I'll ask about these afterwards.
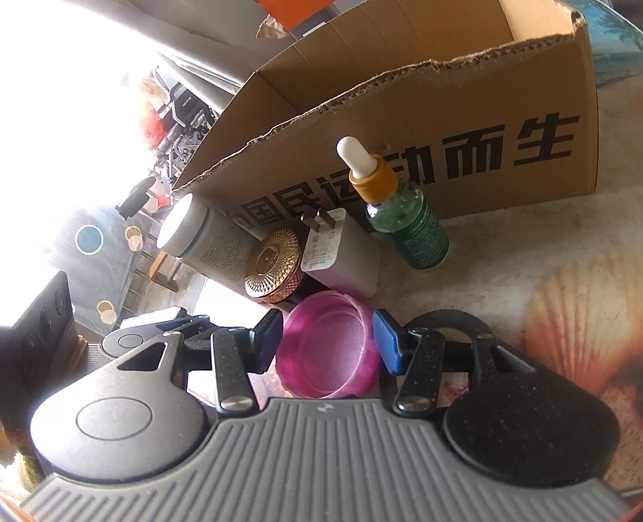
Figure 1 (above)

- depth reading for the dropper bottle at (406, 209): 151 millimeters
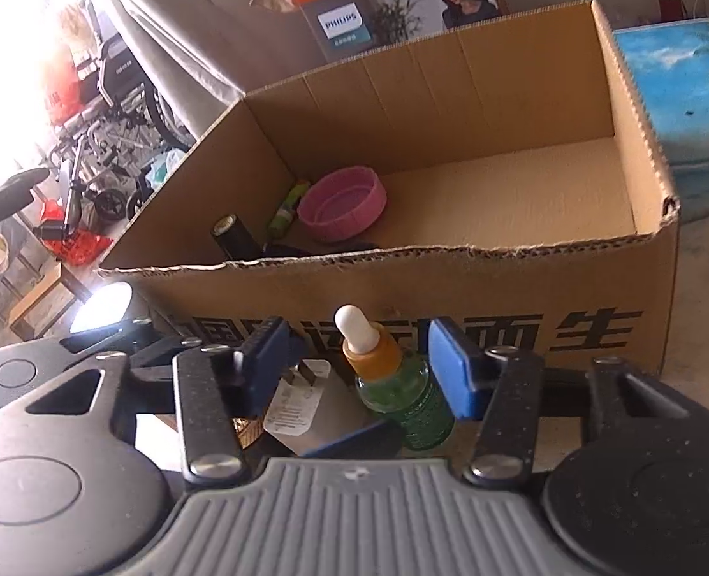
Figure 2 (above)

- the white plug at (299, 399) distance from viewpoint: 235 millimeters
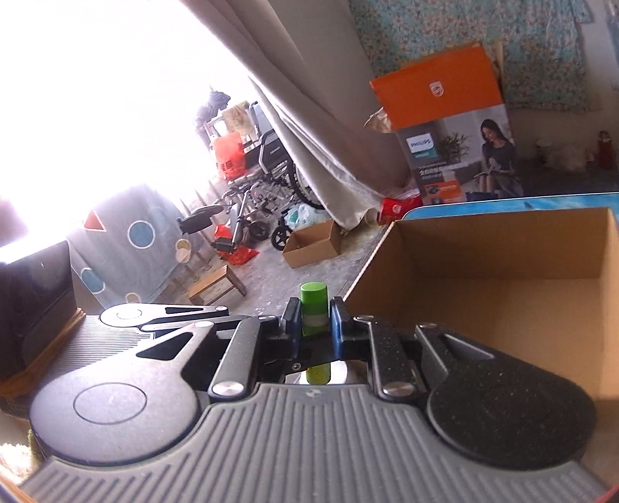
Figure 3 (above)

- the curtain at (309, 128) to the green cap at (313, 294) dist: 1289 millimeters
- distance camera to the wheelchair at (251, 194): 1784 millimeters
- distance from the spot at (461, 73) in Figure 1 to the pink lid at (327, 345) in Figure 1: 156 millimeters
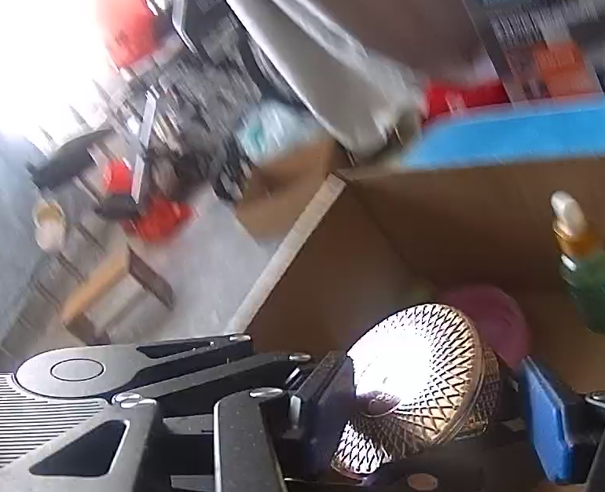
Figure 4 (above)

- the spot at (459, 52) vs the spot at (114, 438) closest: the spot at (114, 438)
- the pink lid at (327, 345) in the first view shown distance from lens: 169 millimeters
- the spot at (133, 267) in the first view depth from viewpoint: 2024 millimeters
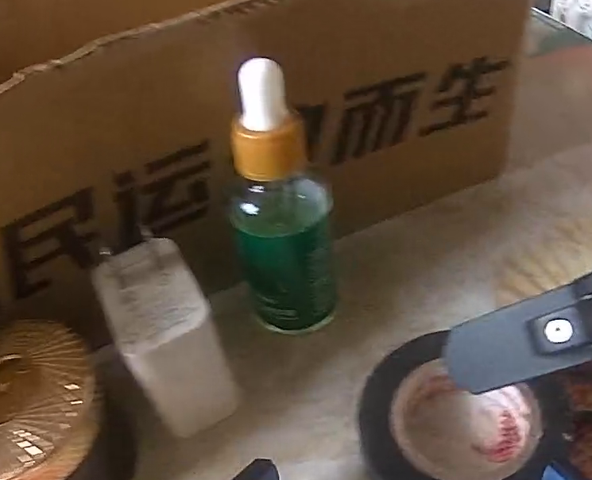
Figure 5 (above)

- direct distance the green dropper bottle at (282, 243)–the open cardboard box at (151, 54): 72 millimeters
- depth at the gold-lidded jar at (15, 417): 155 millimeters
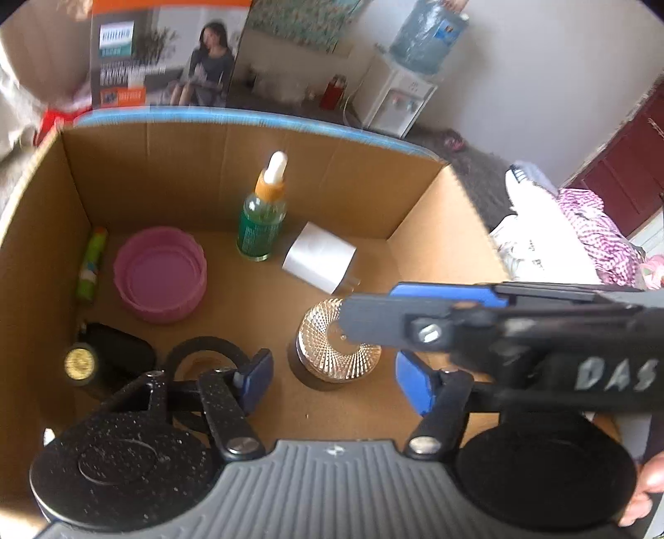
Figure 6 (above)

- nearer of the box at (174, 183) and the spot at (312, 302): the box at (174, 183)
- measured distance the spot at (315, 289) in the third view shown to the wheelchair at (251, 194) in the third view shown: 1726 millimeters
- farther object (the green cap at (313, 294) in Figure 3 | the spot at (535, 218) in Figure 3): the spot at (535, 218) in Figure 3
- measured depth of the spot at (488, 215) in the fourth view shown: 340 millimeters
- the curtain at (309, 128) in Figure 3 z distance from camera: 1301 millimeters
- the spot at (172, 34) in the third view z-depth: 1781 millimeters
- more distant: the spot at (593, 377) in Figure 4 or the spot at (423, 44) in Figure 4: the spot at (423, 44) in Figure 4
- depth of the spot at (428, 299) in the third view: 413 millimeters
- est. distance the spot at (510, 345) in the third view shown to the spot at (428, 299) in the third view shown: 154 millimeters
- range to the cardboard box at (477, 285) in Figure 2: 174 millimeters
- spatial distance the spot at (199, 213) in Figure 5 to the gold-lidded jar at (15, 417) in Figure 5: 94 millimeters
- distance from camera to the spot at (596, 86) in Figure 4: 1008 millimeters
